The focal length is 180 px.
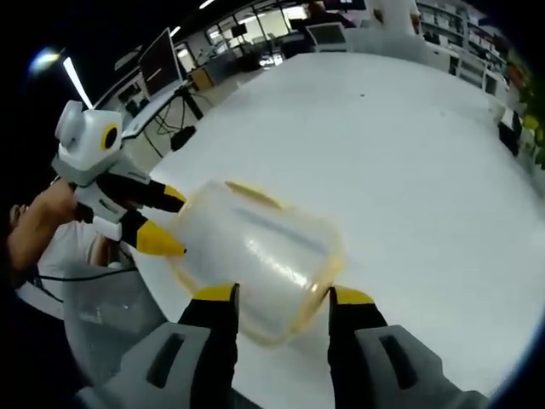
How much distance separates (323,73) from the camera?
47.7cm

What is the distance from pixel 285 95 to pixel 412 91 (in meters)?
0.363

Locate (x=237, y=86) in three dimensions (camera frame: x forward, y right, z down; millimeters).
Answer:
(2939, -856, -2404)

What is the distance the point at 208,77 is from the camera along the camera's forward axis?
3.447 m

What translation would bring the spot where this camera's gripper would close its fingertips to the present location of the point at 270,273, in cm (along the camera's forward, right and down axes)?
(4.5, -2.1, 1.1)

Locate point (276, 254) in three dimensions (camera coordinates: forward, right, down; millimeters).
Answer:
(182, -4, 49)

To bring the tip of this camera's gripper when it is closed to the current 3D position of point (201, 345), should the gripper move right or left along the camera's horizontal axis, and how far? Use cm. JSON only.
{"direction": "left", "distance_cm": 3.9}

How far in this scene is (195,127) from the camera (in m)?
0.509

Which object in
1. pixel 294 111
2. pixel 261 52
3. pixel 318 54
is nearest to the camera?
pixel 294 111

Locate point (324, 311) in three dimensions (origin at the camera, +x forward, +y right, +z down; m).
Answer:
(0.157, 0.045, 0.105)

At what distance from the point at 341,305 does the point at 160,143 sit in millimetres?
1086

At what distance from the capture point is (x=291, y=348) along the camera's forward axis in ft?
0.473

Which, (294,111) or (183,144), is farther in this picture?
(183,144)

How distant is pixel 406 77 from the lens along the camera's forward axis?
1.189 feet

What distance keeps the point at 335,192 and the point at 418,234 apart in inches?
4.72

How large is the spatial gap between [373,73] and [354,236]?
1.846ft

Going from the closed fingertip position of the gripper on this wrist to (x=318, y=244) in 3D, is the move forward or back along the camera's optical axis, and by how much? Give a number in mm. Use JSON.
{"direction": "forward", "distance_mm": 58}

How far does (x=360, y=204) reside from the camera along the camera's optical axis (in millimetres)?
206

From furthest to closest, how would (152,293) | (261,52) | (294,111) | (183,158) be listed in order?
(261,52), (183,158), (294,111), (152,293)

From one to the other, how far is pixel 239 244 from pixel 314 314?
11.2 cm

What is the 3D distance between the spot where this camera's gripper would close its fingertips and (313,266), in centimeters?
4.9

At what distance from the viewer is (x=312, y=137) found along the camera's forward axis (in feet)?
0.970

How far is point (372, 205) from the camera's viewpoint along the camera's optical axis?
201 mm

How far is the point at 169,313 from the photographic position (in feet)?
0.651

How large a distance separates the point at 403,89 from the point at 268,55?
4.773 m

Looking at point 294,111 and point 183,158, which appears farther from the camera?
point 183,158
